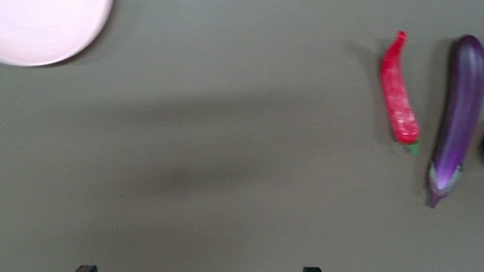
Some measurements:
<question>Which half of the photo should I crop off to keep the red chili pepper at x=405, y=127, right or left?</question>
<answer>Left</answer>
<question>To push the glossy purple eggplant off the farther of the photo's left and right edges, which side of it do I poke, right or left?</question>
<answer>Right</answer>
